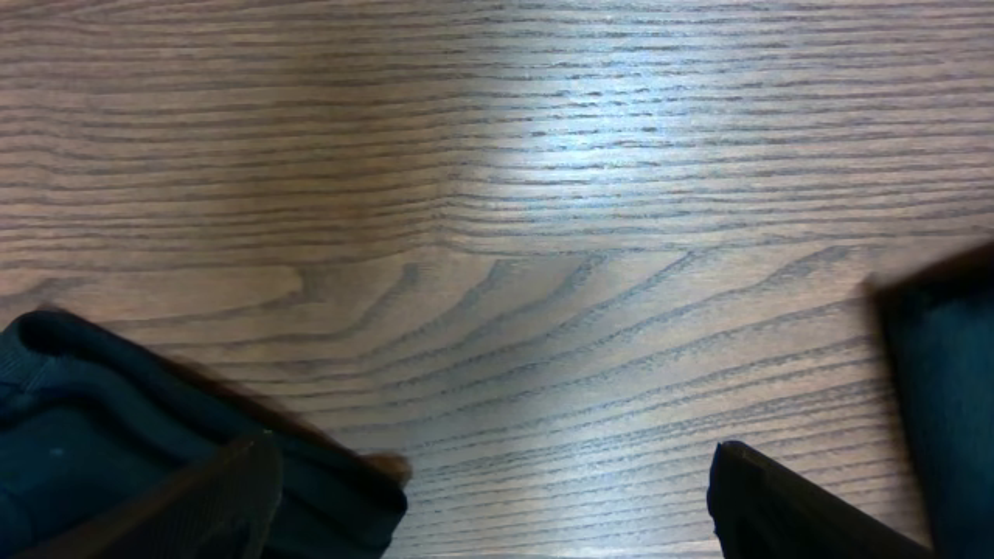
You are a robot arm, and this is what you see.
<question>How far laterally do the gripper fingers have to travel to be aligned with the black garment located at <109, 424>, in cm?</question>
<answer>Approximately 13.2 cm left.</answer>
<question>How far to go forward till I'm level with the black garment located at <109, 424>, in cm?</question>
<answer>Roughly 6.0 cm.</answer>
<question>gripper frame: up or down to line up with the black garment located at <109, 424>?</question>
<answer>Shift down.</answer>
